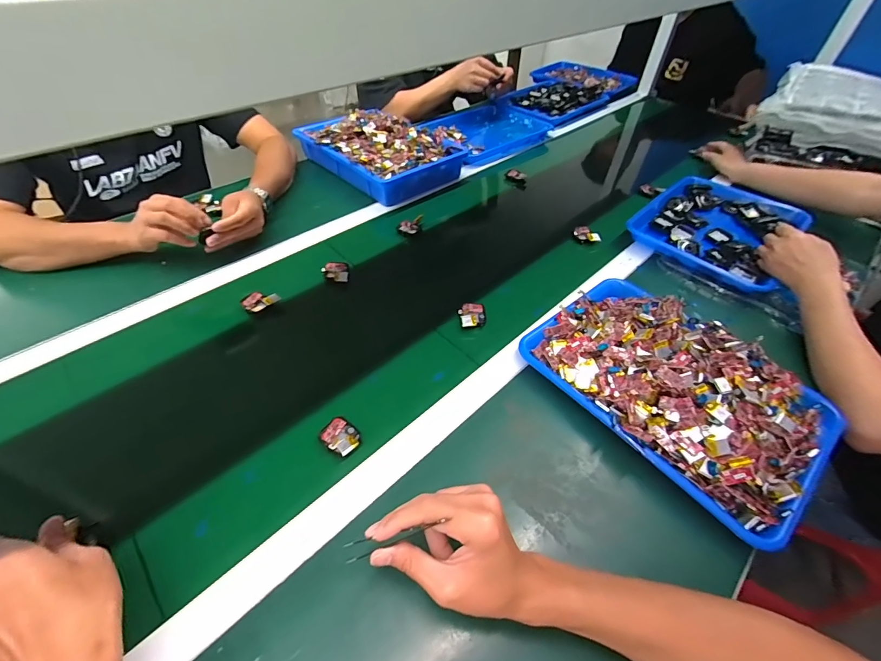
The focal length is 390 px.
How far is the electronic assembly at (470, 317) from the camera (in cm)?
59.0
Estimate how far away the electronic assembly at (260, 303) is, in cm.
59.9
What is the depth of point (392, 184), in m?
0.867
